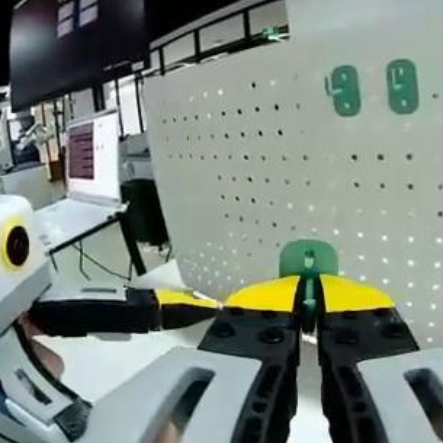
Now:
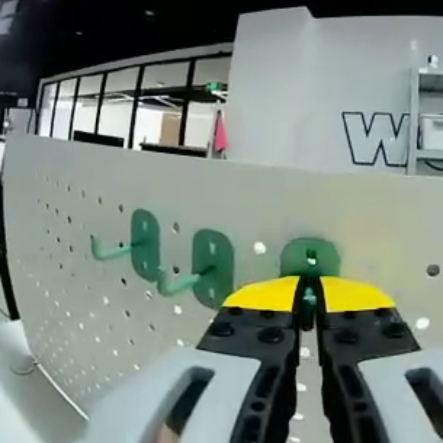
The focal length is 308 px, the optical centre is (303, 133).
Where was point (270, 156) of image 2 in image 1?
hidden
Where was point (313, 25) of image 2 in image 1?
out of view
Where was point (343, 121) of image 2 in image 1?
hidden
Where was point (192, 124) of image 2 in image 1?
hidden
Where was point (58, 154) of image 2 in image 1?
[234, 66]
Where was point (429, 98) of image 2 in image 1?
out of view
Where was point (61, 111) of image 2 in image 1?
[127, 95]
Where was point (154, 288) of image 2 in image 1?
[355, 120]
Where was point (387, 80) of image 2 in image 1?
out of view
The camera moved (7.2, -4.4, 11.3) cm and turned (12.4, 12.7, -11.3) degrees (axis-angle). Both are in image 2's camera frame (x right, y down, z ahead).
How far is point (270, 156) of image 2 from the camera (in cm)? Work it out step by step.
In image 1: hidden, so can't triangulate
Depth by eye ≈ 264.9 cm
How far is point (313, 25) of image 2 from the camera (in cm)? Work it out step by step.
In image 1: out of view, so can't triangulate
Depth by eye ≈ 288.8 cm
